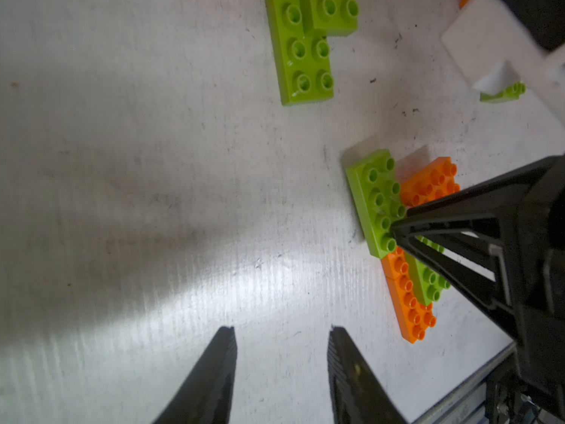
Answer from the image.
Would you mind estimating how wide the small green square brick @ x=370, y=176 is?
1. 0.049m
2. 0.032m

2.

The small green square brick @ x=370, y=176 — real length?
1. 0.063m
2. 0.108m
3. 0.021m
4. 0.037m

1.

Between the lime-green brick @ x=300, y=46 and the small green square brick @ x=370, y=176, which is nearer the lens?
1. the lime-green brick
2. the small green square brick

1.

